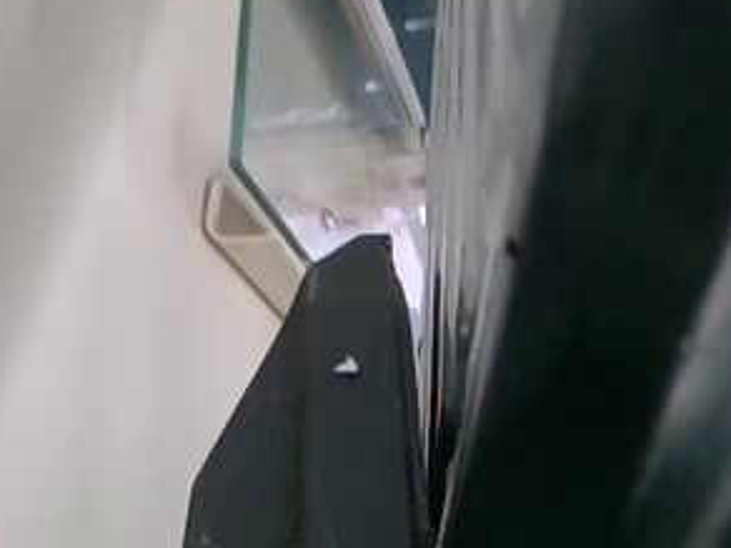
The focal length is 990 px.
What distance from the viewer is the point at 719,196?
4.5 centimetres

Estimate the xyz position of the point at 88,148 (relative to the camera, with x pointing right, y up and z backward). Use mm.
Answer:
(-65, 30, -231)

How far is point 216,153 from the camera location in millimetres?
304

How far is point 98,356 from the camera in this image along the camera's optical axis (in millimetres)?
229

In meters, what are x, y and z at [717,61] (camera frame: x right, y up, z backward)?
(0.015, 0.009, -0.042)

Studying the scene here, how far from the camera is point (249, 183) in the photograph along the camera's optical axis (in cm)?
31.3

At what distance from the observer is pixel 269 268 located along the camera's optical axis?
1.090ft

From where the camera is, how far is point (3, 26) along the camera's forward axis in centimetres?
20.0

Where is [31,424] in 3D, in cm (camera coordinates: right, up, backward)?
(-6.7, -3.0, -20.0)

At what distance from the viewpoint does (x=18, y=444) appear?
0.642 ft

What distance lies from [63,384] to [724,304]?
7.31 inches

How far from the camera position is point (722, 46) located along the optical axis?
4.2cm

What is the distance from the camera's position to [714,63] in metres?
0.042

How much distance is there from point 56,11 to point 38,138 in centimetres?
3.3
